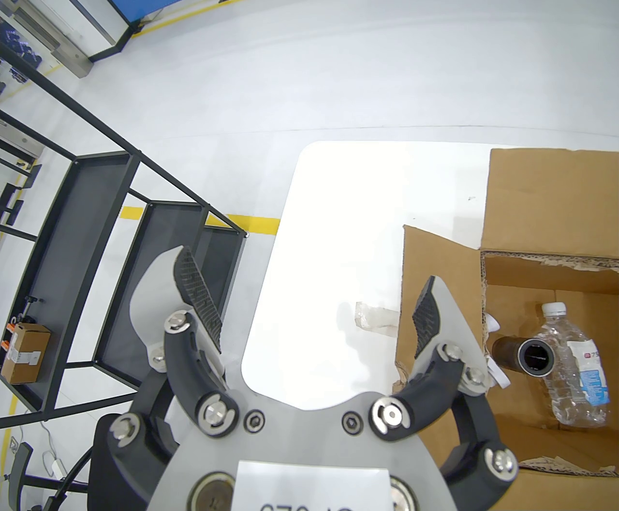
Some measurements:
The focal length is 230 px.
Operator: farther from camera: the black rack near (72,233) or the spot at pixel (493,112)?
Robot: The spot at pixel (493,112).
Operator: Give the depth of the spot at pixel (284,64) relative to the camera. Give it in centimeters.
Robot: 159.6 centimeters.
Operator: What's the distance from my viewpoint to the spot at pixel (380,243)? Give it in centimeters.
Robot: 46.9 centimeters.
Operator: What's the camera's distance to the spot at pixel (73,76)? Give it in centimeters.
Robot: 265.4 centimeters.
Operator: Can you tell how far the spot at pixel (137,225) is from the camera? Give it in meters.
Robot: 1.567 meters.
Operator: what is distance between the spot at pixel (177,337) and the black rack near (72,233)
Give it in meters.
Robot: 0.907 meters.
